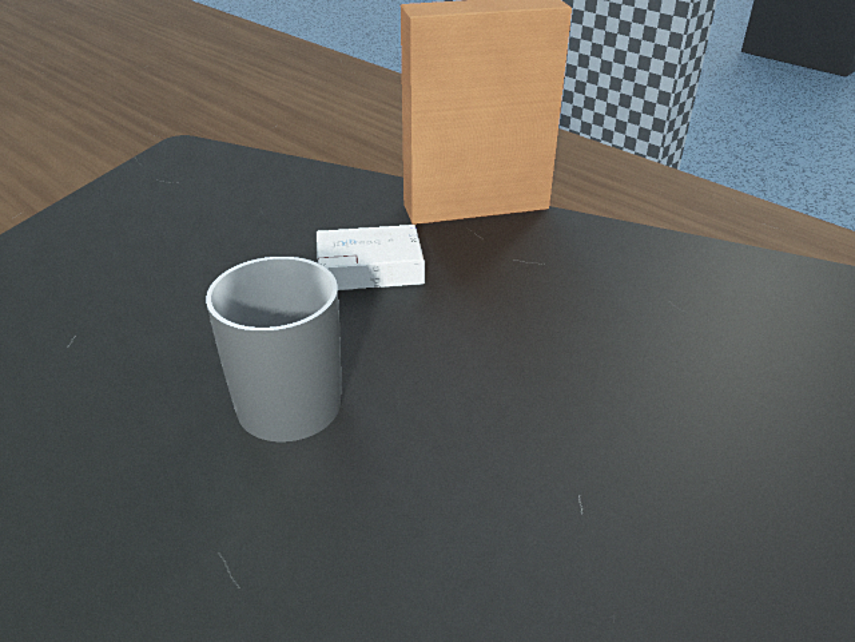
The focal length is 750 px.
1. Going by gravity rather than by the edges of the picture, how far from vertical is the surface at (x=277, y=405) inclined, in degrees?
3 deg
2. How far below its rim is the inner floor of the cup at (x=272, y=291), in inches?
2.2in
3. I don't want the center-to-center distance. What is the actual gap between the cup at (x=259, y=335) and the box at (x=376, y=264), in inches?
2.4in
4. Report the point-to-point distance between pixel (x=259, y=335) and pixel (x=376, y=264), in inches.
4.9in
